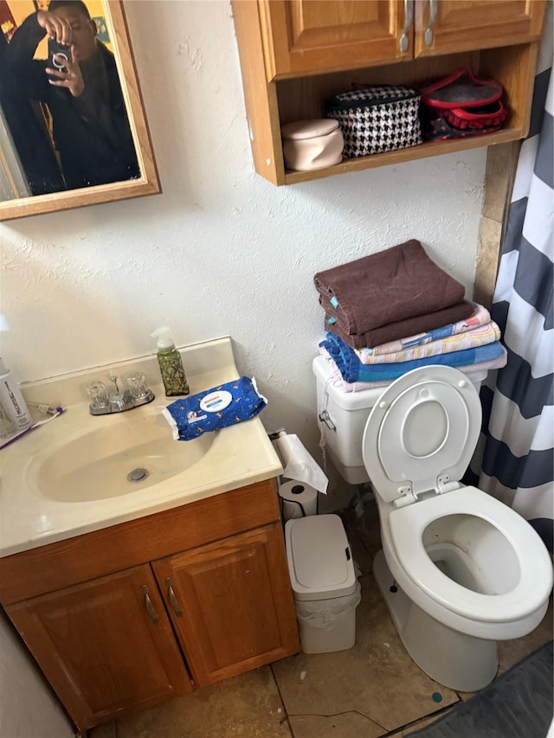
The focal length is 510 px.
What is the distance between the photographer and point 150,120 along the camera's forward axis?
1.09 m

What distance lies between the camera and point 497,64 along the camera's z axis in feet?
3.86

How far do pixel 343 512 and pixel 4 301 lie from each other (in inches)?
49.5

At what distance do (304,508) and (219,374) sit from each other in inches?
18.4

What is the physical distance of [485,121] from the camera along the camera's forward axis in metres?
1.15

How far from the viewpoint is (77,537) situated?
98cm

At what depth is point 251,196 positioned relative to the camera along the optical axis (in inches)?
48.0

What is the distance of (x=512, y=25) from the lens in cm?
100

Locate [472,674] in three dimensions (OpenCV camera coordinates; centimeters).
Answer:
(51, 79, 132)

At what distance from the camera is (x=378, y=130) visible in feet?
3.63

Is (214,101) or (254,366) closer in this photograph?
(214,101)

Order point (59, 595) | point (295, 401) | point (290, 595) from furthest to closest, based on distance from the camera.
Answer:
point (295, 401) → point (290, 595) → point (59, 595)

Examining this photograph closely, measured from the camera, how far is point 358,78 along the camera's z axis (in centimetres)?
118

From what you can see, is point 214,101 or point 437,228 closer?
point 214,101

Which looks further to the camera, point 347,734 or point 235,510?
point 347,734

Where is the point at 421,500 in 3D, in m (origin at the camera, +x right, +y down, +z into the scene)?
(0.39, 0.36, 1.39)

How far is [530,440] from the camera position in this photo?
1.52m

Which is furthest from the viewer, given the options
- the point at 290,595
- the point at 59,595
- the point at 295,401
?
the point at 295,401

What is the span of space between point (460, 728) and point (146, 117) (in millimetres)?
1611

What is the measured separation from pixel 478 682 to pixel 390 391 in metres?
0.82

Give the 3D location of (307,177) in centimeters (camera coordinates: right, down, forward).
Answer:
(6, -40, 106)

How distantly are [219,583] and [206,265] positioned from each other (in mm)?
757

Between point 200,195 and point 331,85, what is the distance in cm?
39
